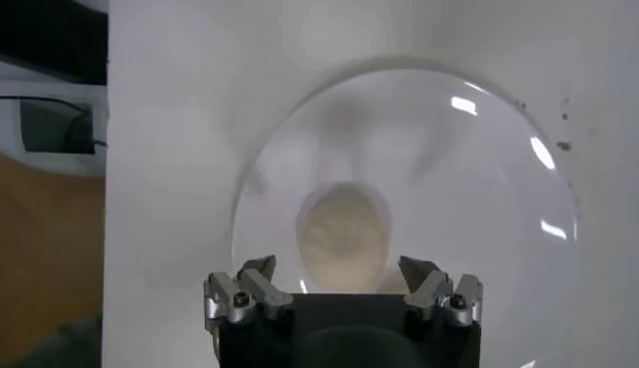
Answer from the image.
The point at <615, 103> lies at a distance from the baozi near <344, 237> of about 30.2 cm.
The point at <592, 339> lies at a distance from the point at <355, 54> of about 36.4 cm.
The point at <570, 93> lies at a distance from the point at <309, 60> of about 26.0 cm.
